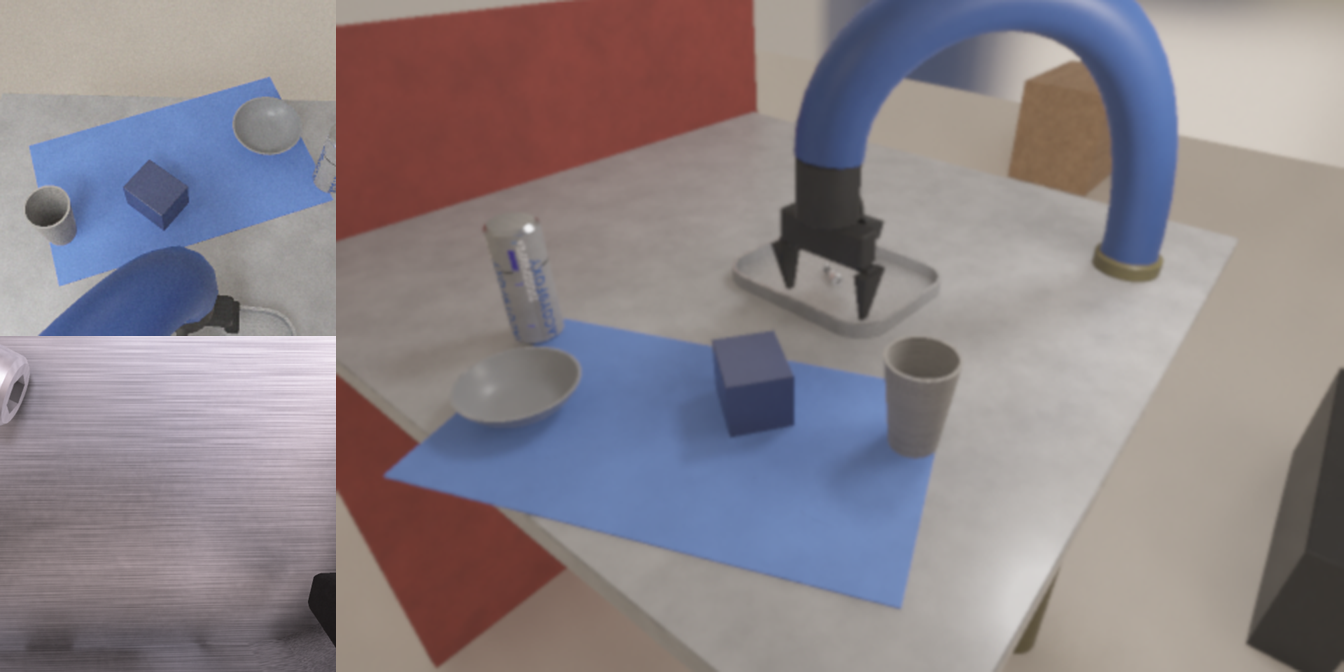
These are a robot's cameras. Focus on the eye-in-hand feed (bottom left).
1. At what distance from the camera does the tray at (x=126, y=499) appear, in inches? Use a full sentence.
The tray at (x=126, y=499) appears at a camera distance of 3.2 inches.
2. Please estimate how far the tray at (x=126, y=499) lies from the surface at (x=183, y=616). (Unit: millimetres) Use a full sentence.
The tray at (x=126, y=499) and the surface at (x=183, y=616) are 44 millimetres apart.
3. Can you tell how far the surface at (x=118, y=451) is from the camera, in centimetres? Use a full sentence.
Along the camera's viewing axis, the surface at (x=118, y=451) is 7.6 centimetres out.
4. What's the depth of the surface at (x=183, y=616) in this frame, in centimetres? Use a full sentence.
Looking through the camera, the surface at (x=183, y=616) is about 9.8 centimetres away.
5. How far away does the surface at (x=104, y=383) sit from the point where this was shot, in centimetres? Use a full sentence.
The surface at (x=104, y=383) lies at roughly 7.0 centimetres from the camera.
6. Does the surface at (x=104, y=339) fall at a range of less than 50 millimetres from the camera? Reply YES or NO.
NO
